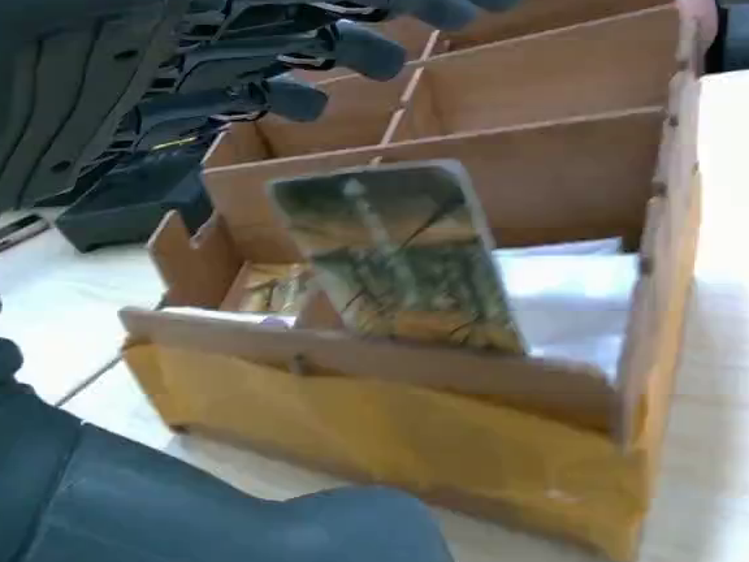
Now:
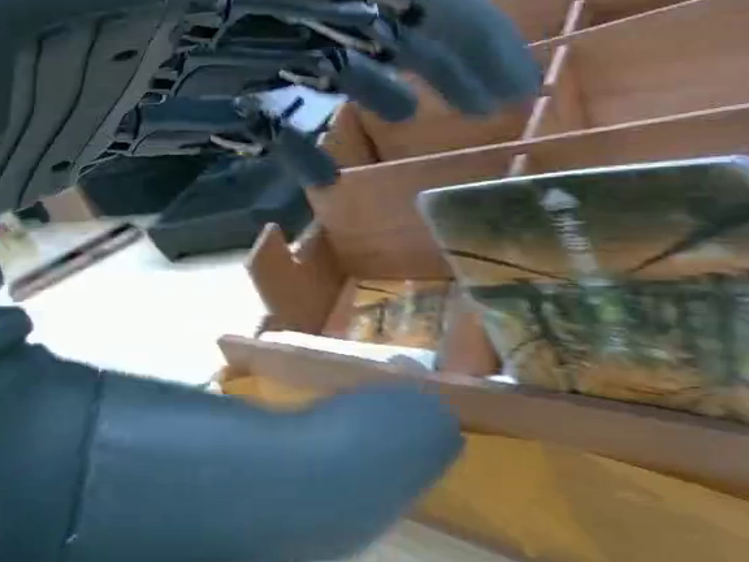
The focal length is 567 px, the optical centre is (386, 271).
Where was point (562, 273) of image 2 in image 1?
[367, 243]
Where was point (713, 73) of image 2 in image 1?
[531, 97]
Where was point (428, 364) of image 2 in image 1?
[290, 323]
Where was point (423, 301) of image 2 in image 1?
[306, 281]
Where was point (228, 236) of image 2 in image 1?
[138, 228]
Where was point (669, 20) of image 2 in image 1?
[497, 54]
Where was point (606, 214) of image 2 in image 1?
[386, 198]
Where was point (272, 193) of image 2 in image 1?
[184, 187]
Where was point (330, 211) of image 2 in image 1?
[226, 202]
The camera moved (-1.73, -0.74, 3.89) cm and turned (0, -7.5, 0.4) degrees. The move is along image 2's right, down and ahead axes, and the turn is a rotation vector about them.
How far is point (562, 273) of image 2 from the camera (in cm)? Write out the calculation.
In image 1: (367, 243)
Lens distortion: small
Without the rotation = (367, 243) rotated by (0, 7.5, -0.4) degrees = (441, 243)
Parallax in x = 441 - 562 = -121 px
Pixels from centre = 441 - 386 = 55 px
Depth = (focal length * move right - pixels from centre * move ahead) / parallax = (567 * (-1.73) - 55 * 3.89) / (-121) = (-980.91 - 213.95) / (-121) = -1194.86 / (-121) = 9.9 cm
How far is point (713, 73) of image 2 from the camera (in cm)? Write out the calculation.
In image 1: (531, 97)
Lens distortion: small
Without the rotation = (531, 97) rotated by (0, 7.5, -0.4) degrees = (612, 88)
Parallax in x = 612 - 713 = -101 px
Pixels from centre = 612 - 386 = 226 px
Depth = (focal length * move right - pixels from centre * move ahead) / parallax = (567 * (-1.73) - 226 * 3.89) / (-101) = (-980.91 - 879.14) / (-101) = -1860.05 / (-101) = 18.4 cm
